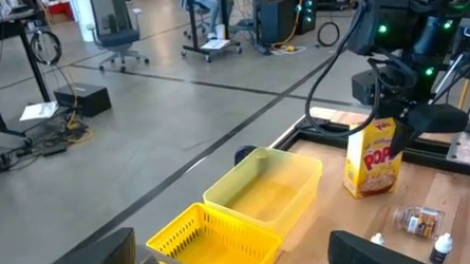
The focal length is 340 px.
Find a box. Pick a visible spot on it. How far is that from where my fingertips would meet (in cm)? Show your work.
Where the fingertips would meet: at (233, 243), depth ~ 11.0 cm
Box: at (371, 171), depth ~ 55.3 cm
Ahead = object depth - fingertip depth = 55.3 - 11.0 = 44.3 cm
Right of the fingertips ~ 26.5 cm
Down from the fingertips ~ -3.9 cm
Straight-line distance = sqrt(ahead**2 + right**2 + down**2) = sqrt(44.3**2 + 26.5**2 + (-3.9)**2) = 51.8 cm
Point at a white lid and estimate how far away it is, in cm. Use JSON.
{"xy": [444, 243], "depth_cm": 43.2}
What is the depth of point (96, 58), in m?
4.94
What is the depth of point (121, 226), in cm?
193.8
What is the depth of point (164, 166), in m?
2.41
